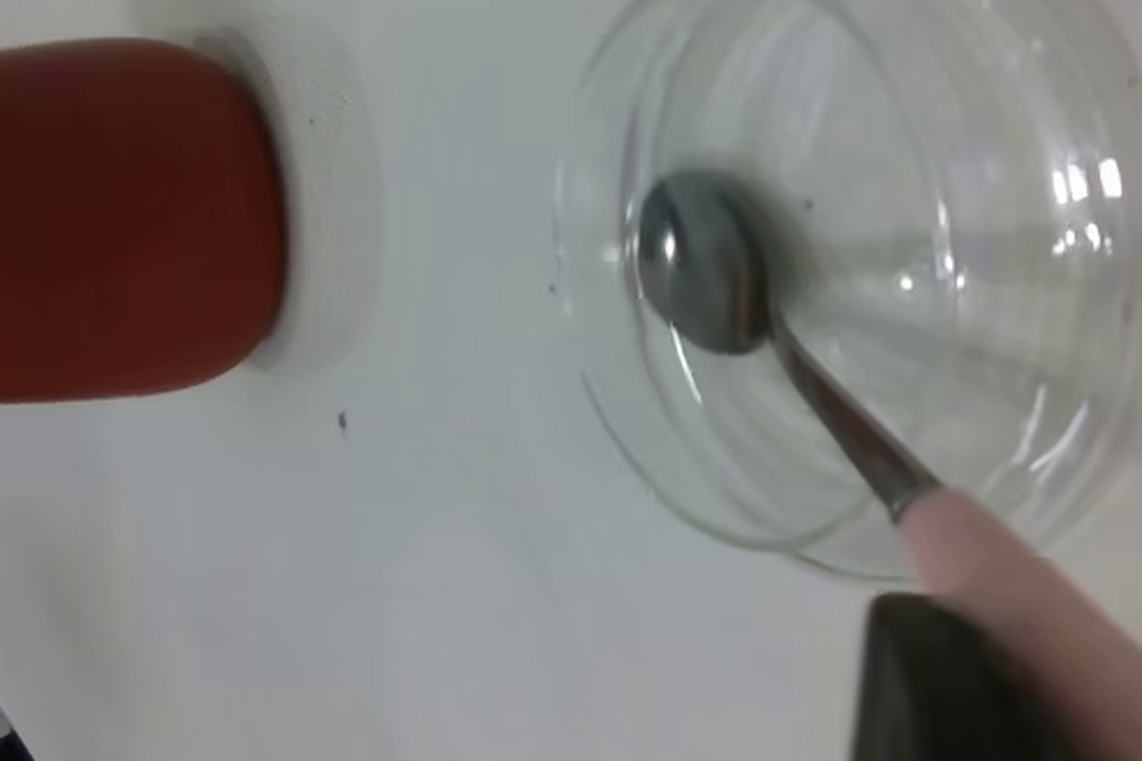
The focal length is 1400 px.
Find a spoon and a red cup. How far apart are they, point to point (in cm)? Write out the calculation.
Spoon: pixel (715, 262), depth ~ 19.7 cm
Red cup: pixel (77, 200), depth ~ 32.4 cm
Offset across the image ~ 12.8 cm
Depth offset = 32.4 - 19.7 = 12.7 cm
Total distance = sqrt(offset across the image**2 + depth offset**2) = sqrt(12.8**2 + 12.7**2) = 18.0 cm
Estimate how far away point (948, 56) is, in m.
0.170
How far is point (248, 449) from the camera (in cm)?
40.5
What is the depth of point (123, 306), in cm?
33.4
